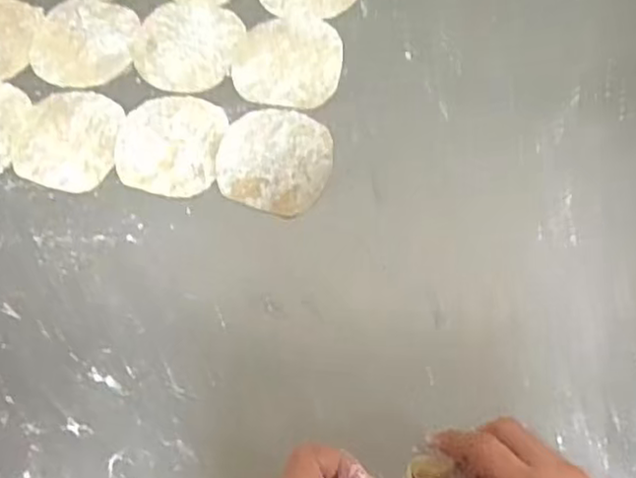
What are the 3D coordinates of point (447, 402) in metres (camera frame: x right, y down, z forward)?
(0.079, 0.099, 0.417)

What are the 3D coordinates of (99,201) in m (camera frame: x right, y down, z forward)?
(-0.152, -0.026, 0.483)

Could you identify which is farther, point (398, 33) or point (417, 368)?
point (398, 33)

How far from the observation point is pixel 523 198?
464mm

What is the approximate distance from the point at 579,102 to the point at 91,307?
0.365 metres

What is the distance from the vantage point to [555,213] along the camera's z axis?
18.08 inches

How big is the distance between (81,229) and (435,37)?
291mm

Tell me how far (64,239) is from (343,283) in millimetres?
193

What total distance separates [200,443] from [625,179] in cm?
32.6

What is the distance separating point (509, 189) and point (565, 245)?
5.3 centimetres

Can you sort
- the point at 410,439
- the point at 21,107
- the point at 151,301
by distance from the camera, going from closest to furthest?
the point at 410,439 → the point at 151,301 → the point at 21,107

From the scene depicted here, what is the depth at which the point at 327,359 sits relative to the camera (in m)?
0.427

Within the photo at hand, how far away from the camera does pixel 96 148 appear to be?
49.6cm

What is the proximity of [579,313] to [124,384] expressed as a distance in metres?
0.290

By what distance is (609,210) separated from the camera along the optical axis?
1.495ft

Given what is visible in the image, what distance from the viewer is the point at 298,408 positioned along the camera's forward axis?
0.415 m

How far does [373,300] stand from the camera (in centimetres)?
44.4

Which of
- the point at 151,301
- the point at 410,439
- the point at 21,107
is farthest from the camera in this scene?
the point at 21,107

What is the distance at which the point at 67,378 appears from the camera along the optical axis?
43.7 centimetres

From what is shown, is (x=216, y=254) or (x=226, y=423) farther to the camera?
(x=216, y=254)

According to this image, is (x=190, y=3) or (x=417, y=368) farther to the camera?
(x=190, y=3)

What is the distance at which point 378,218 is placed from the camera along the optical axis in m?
0.464

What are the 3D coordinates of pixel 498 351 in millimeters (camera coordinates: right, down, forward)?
(113, 70, 428)
